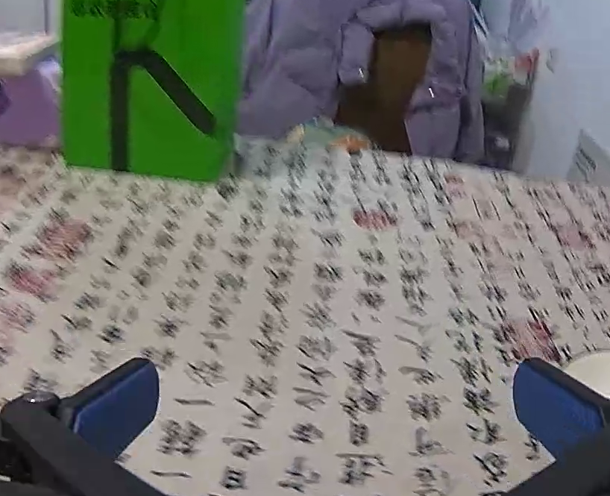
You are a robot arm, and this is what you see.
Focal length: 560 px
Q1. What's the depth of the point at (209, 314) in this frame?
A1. 384 millimeters

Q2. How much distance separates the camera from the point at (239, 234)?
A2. 477 millimeters

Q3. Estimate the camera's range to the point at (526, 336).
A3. 392 millimeters

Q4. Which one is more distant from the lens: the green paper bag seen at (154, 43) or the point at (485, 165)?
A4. the point at (485, 165)

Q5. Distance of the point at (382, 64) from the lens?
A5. 1123 millimeters

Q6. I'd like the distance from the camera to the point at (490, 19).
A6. 2484 millimeters

